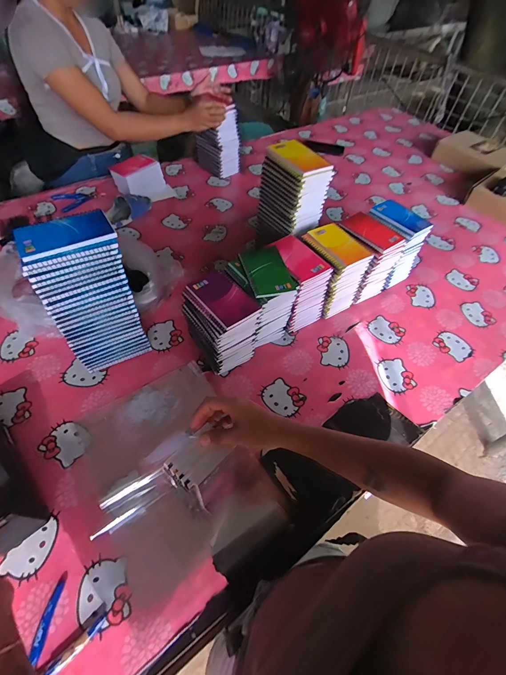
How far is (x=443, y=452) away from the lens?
5.489 feet

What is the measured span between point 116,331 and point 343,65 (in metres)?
2.038

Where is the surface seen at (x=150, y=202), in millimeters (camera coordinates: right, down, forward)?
(-327, -429, 1045)

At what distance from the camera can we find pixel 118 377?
26.55 inches

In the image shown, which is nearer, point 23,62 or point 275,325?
point 275,325

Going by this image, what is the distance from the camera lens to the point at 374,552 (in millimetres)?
275

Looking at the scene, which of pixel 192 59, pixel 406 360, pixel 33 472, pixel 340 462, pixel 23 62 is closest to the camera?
pixel 340 462

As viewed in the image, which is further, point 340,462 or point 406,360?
point 406,360

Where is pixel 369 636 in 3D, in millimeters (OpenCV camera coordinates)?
(79, 203, 222)

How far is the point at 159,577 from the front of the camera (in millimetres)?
482

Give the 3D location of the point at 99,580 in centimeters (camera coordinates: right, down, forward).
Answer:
(-22.3, 35.2, 47.5)

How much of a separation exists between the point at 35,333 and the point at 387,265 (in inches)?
32.78

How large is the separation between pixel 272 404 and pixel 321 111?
2.226 metres

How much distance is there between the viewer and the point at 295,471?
58.1 cm

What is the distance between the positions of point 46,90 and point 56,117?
0.263ft

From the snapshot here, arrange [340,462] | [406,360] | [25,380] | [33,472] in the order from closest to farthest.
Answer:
[340,462]
[33,472]
[25,380]
[406,360]

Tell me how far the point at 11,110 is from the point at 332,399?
2.006 m

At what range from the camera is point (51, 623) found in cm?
44.2

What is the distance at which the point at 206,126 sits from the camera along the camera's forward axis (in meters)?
1.043

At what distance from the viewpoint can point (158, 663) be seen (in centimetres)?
42.7

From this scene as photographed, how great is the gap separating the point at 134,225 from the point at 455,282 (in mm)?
955

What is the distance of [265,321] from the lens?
2.143 feet

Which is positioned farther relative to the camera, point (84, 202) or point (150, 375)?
point (84, 202)
